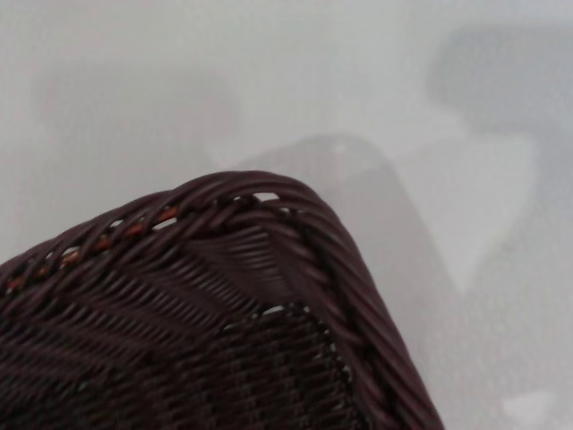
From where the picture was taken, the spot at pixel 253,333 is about 246mm away.
